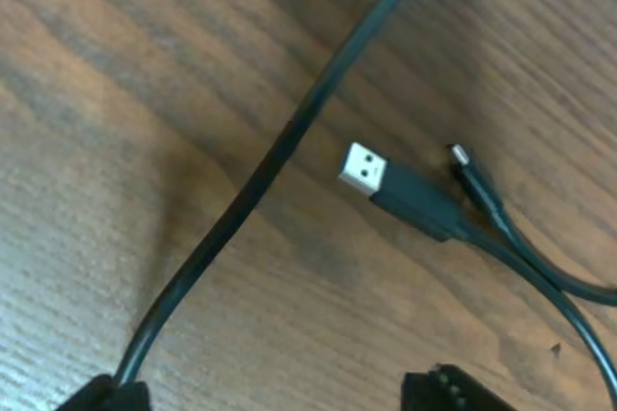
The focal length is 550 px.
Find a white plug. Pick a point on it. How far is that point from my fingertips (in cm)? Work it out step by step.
Where the fingertips would meet: at (265, 401), depth ≈ 9.5 cm
White plug: at (364, 165), depth ≈ 16.5 cm
Forward = object depth - fingertip depth = 16.5 - 9.5 = 7.0 cm
Right of the fingertips ≈ 2.9 cm
Down from the fingertips ≈ -4.7 cm
Distance = sqrt(forward^2 + right^2 + down^2) = sqrt(7.0^2 + 2.9^2 + (-4.7)^2) = 8.9 cm
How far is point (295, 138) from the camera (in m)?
0.163
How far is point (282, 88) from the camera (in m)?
0.162
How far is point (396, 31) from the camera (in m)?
0.171
